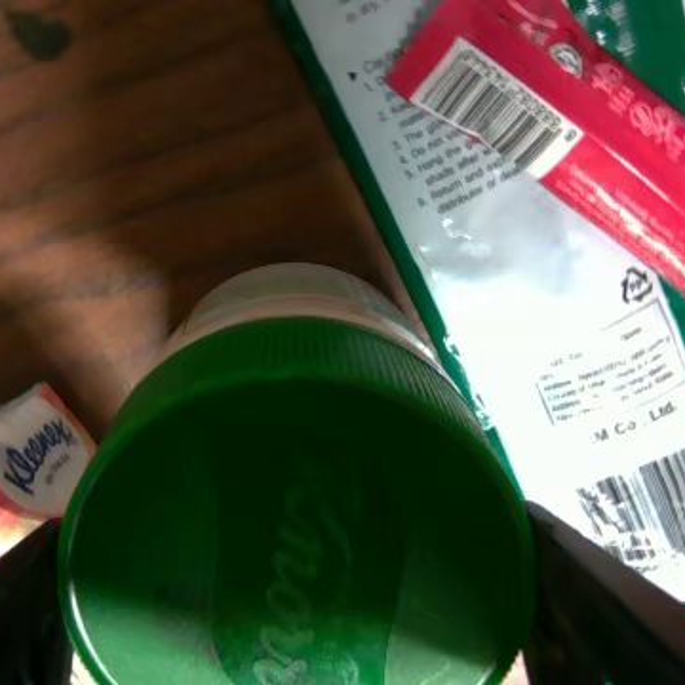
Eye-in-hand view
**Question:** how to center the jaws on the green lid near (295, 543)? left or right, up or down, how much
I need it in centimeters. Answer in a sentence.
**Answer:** Lining the jaws up with the green lid near (295, 543) requires a translation of 0.2 centimetres right and 1.4 centimetres up.

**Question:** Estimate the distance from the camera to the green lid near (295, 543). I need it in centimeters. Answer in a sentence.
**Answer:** The green lid near (295, 543) lies at roughly 8.0 centimetres from the camera.

